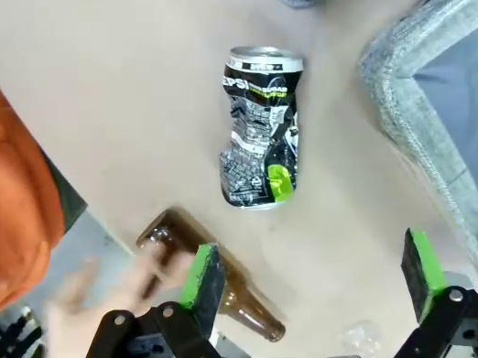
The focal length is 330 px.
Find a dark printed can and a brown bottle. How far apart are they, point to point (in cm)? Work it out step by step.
Dark printed can: pixel (263, 75), depth ≈ 21.3 cm
Brown bottle: pixel (171, 229), depth ≈ 30.6 cm
Difference across the image ≈ 14.8 cm
Depth difference = 30.6 - 21.3 = 9.3 cm
Straight-line distance = sqrt(difference across the image^2 + depth difference^2) = sqrt(14.8^2 + 9.3^2) = 17.5 cm
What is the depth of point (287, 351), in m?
0.411
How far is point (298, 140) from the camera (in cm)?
26.4
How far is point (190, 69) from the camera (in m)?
0.276
